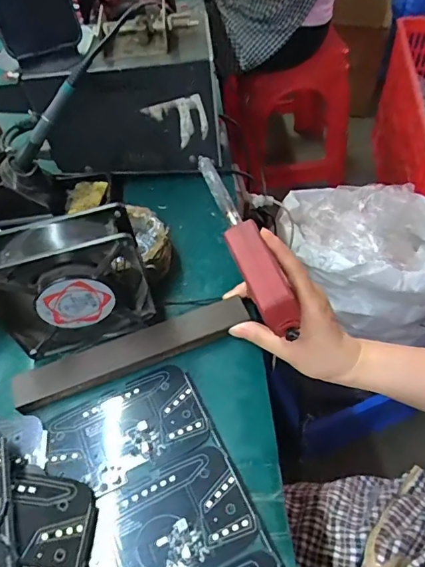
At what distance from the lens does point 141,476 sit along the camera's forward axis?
0.350 m

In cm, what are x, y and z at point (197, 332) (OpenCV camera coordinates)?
(-1.3, 4.4, 41.4)

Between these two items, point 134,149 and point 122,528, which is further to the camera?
point 134,149

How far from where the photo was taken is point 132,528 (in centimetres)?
32.8

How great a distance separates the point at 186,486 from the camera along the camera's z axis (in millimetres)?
342

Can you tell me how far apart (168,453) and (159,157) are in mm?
326

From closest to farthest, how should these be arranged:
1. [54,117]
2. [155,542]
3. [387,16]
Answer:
[155,542]
[54,117]
[387,16]

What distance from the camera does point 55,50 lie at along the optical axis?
17.69 inches

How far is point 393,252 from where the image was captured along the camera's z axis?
84.1 centimetres

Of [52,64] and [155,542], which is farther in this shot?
[52,64]

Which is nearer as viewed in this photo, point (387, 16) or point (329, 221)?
point (329, 221)

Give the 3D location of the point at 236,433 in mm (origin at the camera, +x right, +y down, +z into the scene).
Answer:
(19, 119, 365)

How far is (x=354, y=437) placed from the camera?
1.012 meters

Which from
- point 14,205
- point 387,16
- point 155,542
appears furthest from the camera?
point 387,16

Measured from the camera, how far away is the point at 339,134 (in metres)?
1.368

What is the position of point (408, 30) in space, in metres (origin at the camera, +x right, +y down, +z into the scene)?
(0.655, -0.842, 1.542)

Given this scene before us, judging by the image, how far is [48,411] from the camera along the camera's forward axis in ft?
1.265

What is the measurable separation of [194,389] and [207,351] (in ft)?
0.119

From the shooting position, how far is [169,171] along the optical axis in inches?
21.40

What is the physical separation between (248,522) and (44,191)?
14.64 inches

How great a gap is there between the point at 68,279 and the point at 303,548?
303 millimetres

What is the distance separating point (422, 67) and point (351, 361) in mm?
1634

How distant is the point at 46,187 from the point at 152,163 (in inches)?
4.71
